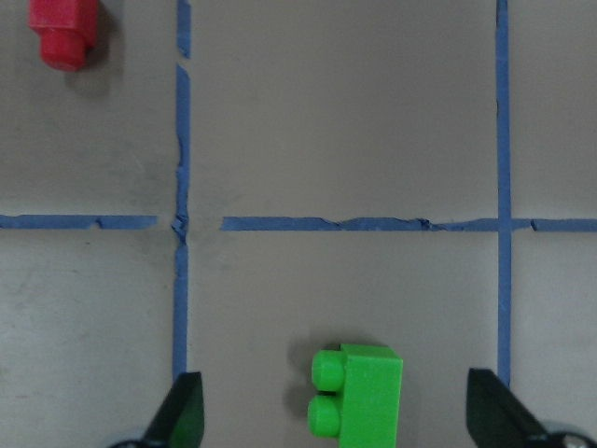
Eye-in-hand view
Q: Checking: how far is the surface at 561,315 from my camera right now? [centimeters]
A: 33.5 centimeters
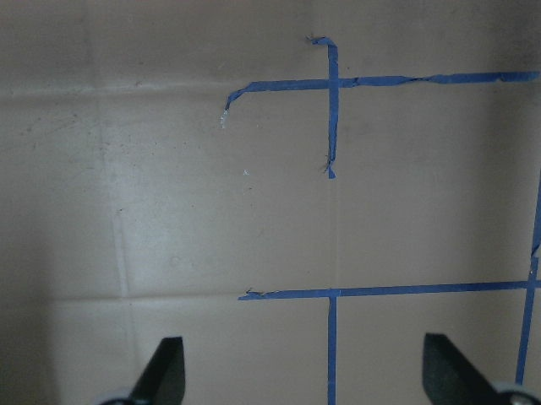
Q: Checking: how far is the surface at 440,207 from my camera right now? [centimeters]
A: 45.1 centimeters
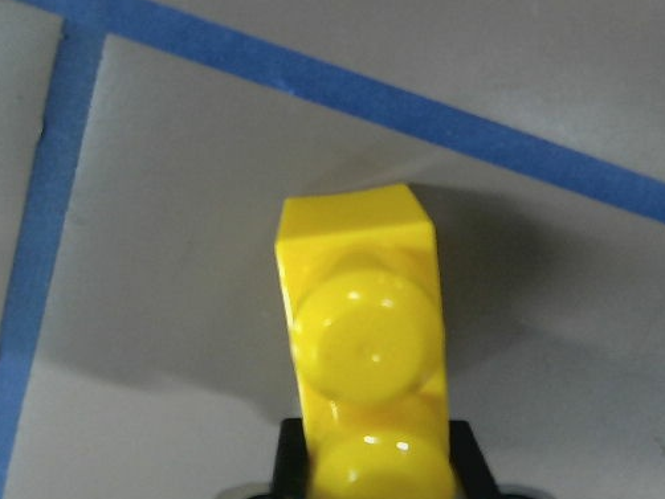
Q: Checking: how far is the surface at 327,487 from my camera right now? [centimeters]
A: 12.5 centimeters
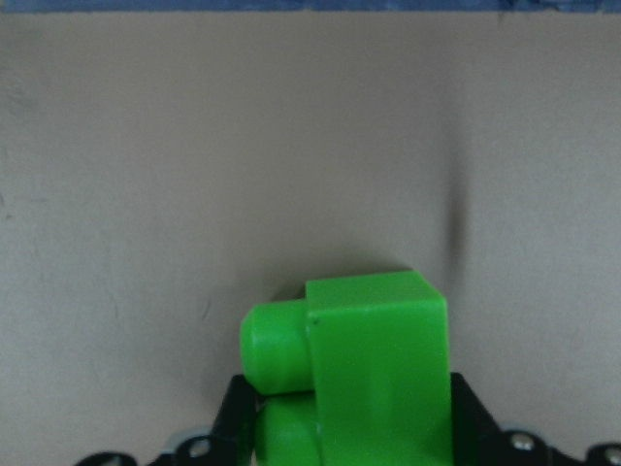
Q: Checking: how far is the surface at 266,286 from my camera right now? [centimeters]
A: 15.4 centimeters
